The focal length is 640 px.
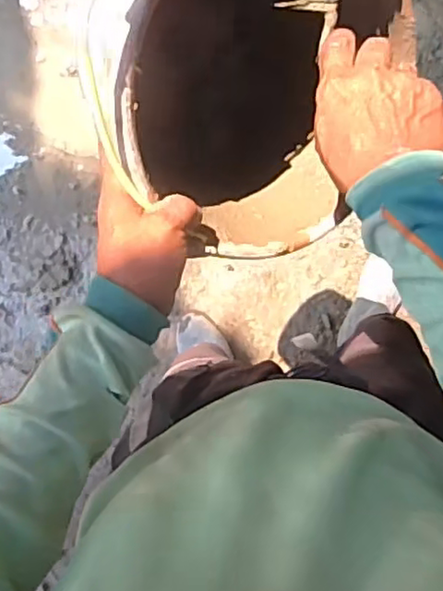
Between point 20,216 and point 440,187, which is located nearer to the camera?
point 440,187

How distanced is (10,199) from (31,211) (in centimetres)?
5.2

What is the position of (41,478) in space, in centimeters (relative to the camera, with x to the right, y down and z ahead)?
(-11.4, 11.6, 42.1)

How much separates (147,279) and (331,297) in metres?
1.050

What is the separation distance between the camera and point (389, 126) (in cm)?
42.6

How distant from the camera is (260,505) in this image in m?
0.357

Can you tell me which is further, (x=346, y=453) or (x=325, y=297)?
(x=325, y=297)

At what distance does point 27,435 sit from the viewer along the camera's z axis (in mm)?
416

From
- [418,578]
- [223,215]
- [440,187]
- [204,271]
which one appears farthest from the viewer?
[204,271]

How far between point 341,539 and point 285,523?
3.0 cm

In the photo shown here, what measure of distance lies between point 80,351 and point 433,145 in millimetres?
275

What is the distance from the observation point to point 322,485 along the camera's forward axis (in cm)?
37.2

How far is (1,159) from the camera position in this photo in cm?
146.4

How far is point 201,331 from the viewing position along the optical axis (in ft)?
4.604

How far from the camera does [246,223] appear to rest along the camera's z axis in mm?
590

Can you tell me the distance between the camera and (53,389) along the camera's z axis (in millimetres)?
424

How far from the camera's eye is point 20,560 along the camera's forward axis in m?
0.422

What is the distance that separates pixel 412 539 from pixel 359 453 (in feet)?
0.255

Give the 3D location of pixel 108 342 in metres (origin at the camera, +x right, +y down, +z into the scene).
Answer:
(-0.074, 0.030, 0.428)

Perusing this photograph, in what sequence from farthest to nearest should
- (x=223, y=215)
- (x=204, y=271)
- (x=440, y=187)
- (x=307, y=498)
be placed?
(x=204, y=271)
(x=223, y=215)
(x=440, y=187)
(x=307, y=498)

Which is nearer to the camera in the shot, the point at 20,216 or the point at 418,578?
the point at 418,578

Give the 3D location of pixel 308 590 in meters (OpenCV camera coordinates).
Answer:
(0.040, 0.134, 0.295)
